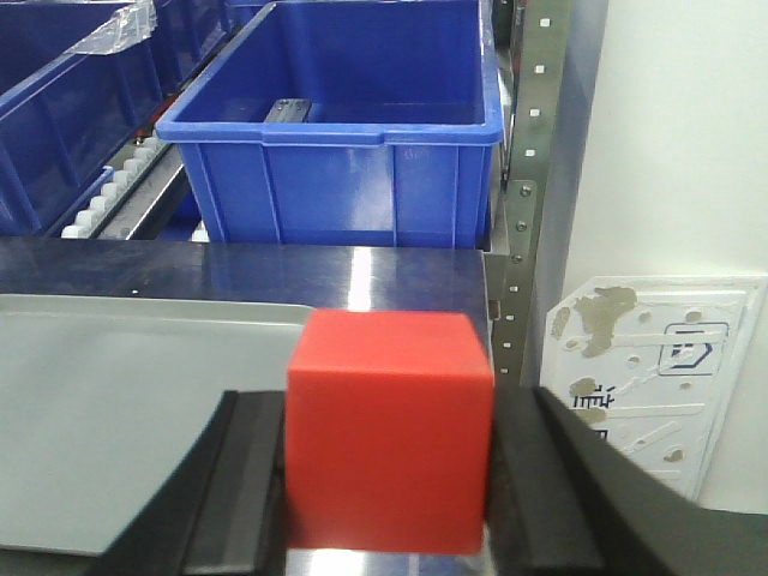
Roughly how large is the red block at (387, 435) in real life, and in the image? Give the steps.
Physical size ~ 4.1 cm
Edge pixels: (383, 550), (393, 312)
Size in the image = sqrt((393 - 383)**2 + (550 - 312)**2) = 238 px
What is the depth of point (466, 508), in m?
0.100
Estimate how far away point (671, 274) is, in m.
0.906
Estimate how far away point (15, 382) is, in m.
0.478
